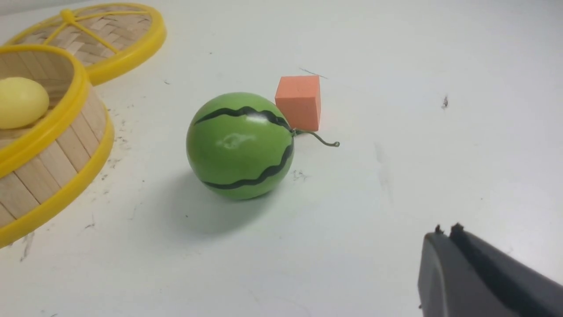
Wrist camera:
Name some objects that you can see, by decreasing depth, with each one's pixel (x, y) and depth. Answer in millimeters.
woven bamboo lid: [110, 40], 482 mm
yellow bun: [23, 101], 348 mm
orange block: [297, 97], 333 mm
bamboo steamer basket: [45, 164], 297 mm
green watermelon: [240, 145], 253 mm

